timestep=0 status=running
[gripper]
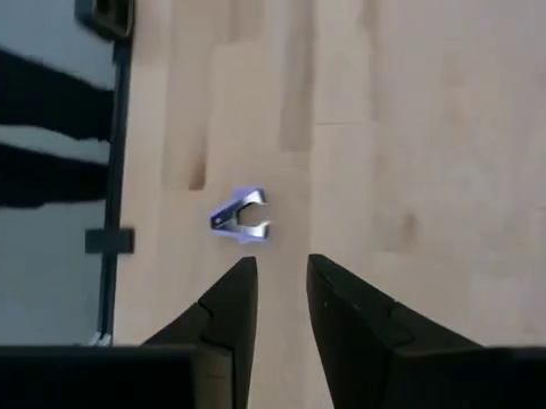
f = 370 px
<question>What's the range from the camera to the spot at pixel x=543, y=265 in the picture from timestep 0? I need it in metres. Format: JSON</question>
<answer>{"value_m": 0.243}</answer>
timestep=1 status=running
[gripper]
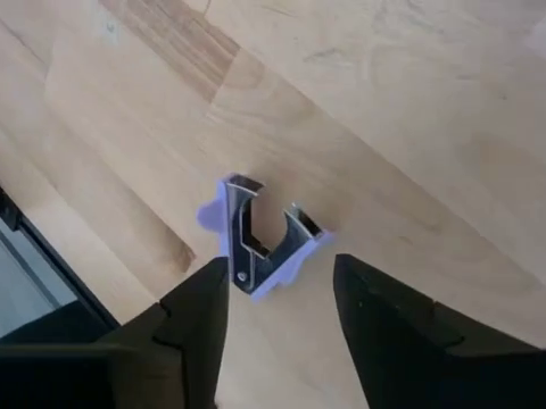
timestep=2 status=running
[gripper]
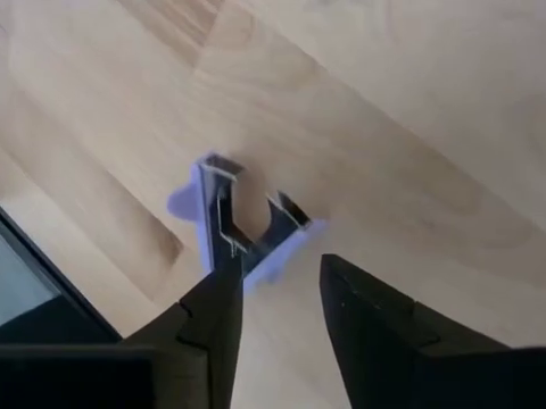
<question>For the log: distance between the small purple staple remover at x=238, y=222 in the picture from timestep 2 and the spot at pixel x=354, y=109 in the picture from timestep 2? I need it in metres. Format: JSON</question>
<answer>{"value_m": 0.063}</answer>
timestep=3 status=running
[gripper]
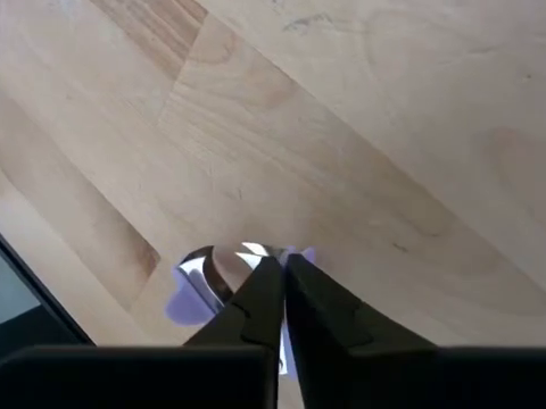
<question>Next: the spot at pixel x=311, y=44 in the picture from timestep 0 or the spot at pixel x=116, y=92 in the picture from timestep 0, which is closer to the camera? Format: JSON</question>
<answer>{"value": "spot at pixel x=311, y=44 in the picture from timestep 0"}</answer>
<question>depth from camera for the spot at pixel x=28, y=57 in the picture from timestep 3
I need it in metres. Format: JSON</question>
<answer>{"value_m": 0.163}</answer>
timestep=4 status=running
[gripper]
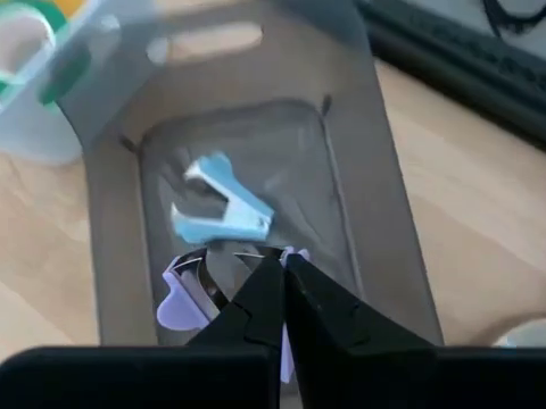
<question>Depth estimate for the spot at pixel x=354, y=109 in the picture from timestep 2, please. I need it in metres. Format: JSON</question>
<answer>{"value_m": 0.114}</answer>
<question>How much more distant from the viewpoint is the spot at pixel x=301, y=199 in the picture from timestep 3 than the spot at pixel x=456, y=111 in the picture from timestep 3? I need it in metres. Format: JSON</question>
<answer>{"value_m": 0.027}</answer>
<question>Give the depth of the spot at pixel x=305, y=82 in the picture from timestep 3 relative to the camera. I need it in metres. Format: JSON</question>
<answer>{"value_m": 0.114}</answer>
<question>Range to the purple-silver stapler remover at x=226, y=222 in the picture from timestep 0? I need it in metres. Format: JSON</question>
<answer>{"value_m": 0.304}</answer>
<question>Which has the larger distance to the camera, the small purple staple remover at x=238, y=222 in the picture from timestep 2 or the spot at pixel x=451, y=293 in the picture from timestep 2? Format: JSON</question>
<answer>{"value": "small purple staple remover at x=238, y=222 in the picture from timestep 2"}</answer>
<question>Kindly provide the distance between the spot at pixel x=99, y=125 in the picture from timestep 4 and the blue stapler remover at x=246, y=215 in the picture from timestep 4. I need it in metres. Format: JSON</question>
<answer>{"value_m": 0.096}</answer>
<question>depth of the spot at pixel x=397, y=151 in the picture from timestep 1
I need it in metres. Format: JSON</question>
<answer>{"value_m": 0.130}</answer>
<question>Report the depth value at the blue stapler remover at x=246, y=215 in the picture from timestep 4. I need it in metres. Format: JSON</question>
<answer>{"value_m": 0.206}</answer>
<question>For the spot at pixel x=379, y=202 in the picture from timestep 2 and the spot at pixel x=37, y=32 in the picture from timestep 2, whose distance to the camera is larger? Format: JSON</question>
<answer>{"value": "spot at pixel x=37, y=32 in the picture from timestep 2"}</answer>
